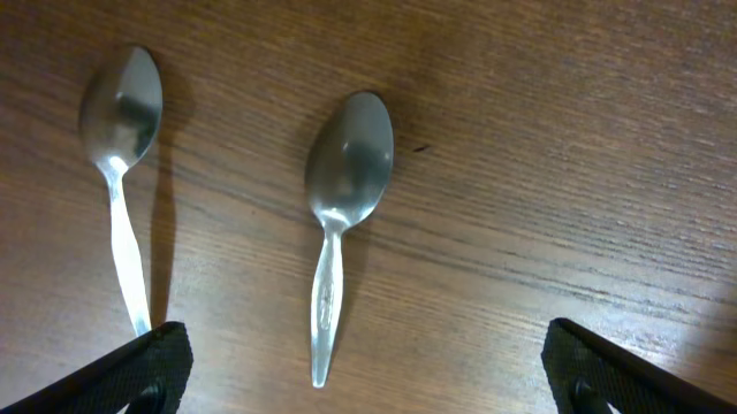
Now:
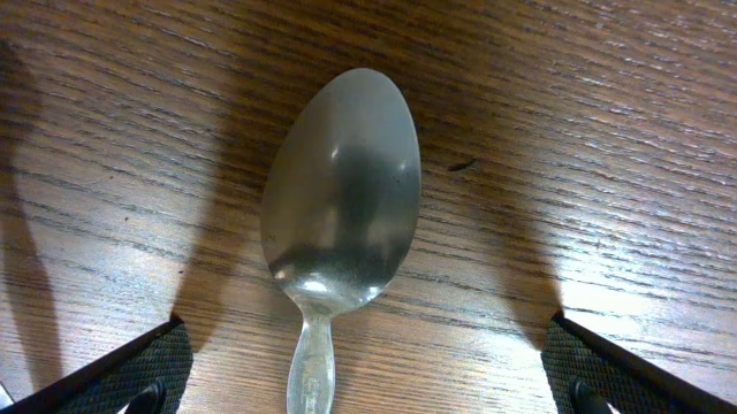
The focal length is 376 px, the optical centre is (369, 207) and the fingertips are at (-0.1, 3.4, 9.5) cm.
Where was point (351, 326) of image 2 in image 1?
[356, 258]
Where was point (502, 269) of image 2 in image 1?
[452, 219]
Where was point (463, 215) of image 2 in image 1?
[424, 180]
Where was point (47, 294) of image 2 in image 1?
[173, 225]
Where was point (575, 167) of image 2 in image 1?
[490, 152]
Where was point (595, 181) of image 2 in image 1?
[504, 161]
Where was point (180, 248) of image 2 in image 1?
[254, 197]
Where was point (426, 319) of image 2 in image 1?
[404, 253]
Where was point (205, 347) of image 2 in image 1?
[261, 268]
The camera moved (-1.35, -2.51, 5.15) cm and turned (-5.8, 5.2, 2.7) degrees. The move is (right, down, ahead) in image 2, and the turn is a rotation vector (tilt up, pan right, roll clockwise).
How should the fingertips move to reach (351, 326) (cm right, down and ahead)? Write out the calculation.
Match in image 1: (356, 258)
Lens distortion: small
Without the rotation = (356, 258) rotated by (5.8, -5.2, -2.7) degrees = (323, 221)
Disparity in y = 221 - 326 = -105 px
Pixels from centre = 221 - 207 = 14 px
Depth = (focal length * move down - pixels from centre * move ahead) / disparity = (376 * (-2.51) - 14 * 5.15) / (-105) = (-943.76 - 72.1) / (-105) = -1015.86 / (-105) = 9.7 cm
Right of the camera = (x - centre x) * depth / focal length = (351 - 369) * 9.7 / 376 = -0.5 cm
Down from the camera = (y - centre y) * depth / focal length = (326 - 207) * 9.7 / 376 = 3.1 cm
From the fingertips = (right, down, depth) - fingertips = (-0.5, 3.1, 9.7) - (-0.1, 3.4, 9.5) = (-0.4, -0.3, 0.2) cm
Between the fingers? yes
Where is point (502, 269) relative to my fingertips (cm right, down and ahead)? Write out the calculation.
Match in image 1: (452, 219)
Lens distortion: small
Without the rotation = (452, 219) rotated by (5.8, -5.2, -2.7) degrees = (417, 178)
Disparity in y = 178 - 269 = -91 px
Pixels from centre = 178 - 207 = -29 px
Depth = (focal length * move down - pixels from centre * move ahead) / disparity = (376 * (-2.51) - (-29) * 5.15) / (-91) = (-943.76 - (-149.35)) / (-91) = -794.41 / (-91) = 8.7 cm
Right of the camera = (x - centre x) * depth / focal length = (502 - 369) * 8.7 / 376 = 3.1 cm
Down from the camera = (y - centre y) * depth / focal length = (269 - 207) * 8.7 / 376 = 1.4 cm
From the fingertips = (right, down, depth) - fingertips = (3.1, 1.4, 8.7) - (-0.1, 3.4, 9.5) = (3.2, -2.0, -0.8) cm
Between the fingers? no
